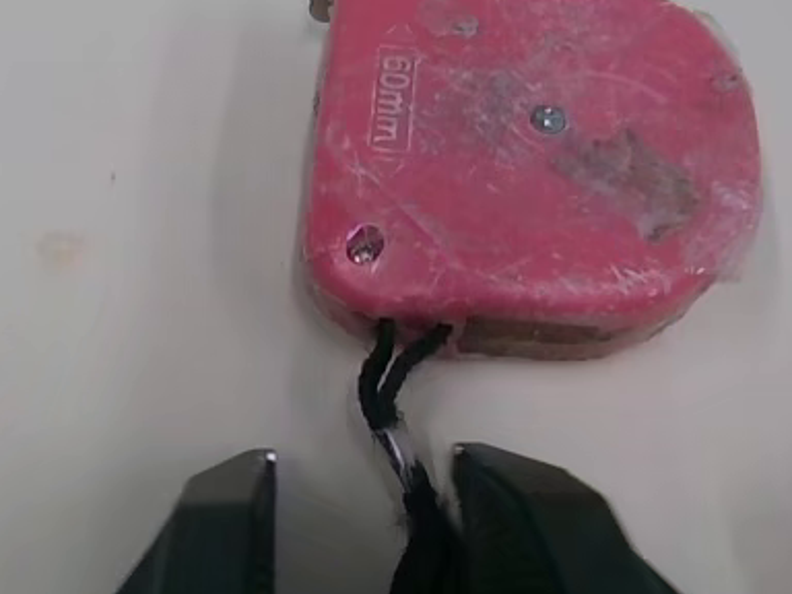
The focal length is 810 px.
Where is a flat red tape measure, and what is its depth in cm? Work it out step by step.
Location: (529, 147)
Endpoints: (312, 145), (763, 172)
Apparent size = √((763 − 312)² + (172 − 145)²) = 452 px
True size ≈ 5.9 cm
Distance = focal length × true size ÷ apparent size = 810 × 5.9 ÷ 452 = 10.6 cm
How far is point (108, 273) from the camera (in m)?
0.118
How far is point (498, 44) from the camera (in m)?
0.112
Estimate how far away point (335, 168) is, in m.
0.105
